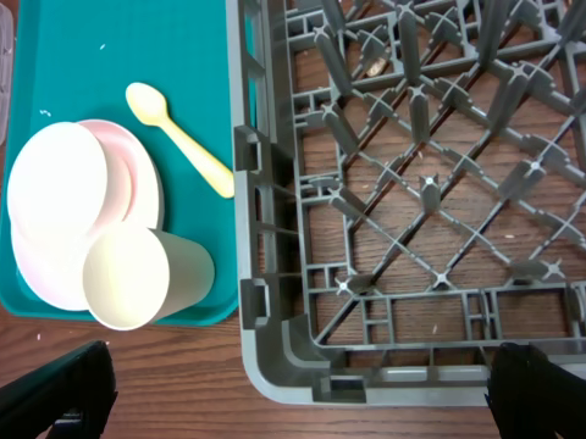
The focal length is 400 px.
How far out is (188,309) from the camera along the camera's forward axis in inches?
13.99

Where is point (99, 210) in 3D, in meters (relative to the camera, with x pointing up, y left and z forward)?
(0.008, 0.164, 0.338)

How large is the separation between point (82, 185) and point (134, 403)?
0.21 m

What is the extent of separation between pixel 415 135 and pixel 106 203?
0.26 m

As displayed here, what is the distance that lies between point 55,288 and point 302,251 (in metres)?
0.26

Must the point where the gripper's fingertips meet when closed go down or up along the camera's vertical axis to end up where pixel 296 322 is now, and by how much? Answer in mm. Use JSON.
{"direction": "down", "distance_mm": 38}

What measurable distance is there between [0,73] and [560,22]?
57.3 cm

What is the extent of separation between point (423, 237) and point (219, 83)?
0.23 m

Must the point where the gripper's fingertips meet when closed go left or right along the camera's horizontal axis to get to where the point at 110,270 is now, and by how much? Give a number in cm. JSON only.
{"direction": "left", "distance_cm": 13.5}

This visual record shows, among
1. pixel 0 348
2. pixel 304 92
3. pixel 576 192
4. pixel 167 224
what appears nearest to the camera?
pixel 576 192

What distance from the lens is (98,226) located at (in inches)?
13.56

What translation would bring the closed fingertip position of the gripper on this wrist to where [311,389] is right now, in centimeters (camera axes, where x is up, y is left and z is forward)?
(-5.7, -0.9, 11.8)

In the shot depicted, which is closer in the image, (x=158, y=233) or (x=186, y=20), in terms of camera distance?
(x=158, y=233)

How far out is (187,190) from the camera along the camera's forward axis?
371 millimetres

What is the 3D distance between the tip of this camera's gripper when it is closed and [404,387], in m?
0.13

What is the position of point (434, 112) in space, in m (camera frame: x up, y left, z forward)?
(0.083, -0.109, 0.303)

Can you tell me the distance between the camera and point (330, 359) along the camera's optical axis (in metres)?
0.28

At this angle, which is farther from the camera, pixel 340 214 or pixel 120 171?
pixel 120 171

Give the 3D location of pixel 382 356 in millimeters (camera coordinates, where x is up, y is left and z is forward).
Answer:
(-100, -65, 287)

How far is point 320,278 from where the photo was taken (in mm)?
312

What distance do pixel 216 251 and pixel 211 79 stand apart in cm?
16.3

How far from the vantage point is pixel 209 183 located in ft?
1.17

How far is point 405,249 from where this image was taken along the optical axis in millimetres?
290

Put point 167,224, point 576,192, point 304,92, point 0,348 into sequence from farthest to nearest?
1. point 0,348
2. point 167,224
3. point 304,92
4. point 576,192

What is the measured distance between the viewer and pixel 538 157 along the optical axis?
0.26m

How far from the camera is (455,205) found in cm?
29.2

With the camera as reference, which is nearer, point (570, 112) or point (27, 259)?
point (570, 112)
